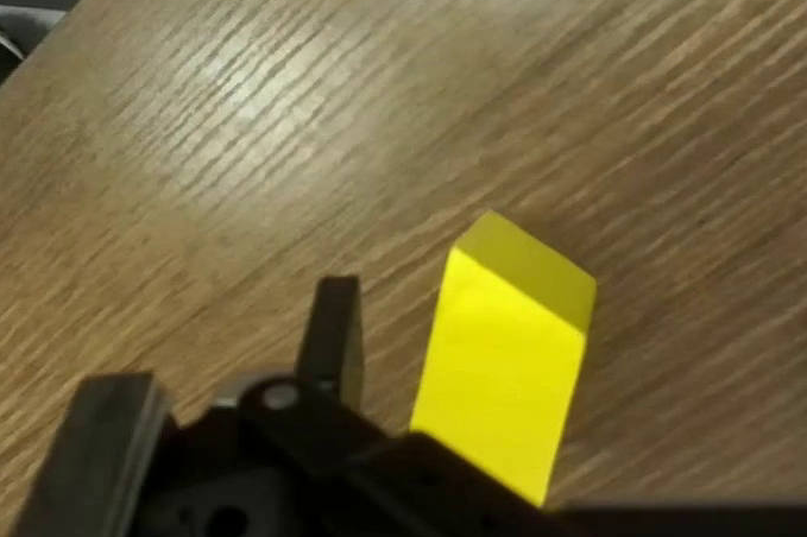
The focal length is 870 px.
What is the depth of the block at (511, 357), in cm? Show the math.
Real size ≈ 2.9 cm
Edge pixels: (429, 335), (579, 376)
Size in the image = sqrt((579 - 429)^2 + (376 - 335)^2) = 156 px
Distance from the camera = focal length * real size / size in the image = 870 * 2.9 / 156 = 16.2 cm
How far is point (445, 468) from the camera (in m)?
0.093
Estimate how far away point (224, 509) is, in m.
0.114
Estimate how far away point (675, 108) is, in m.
0.187
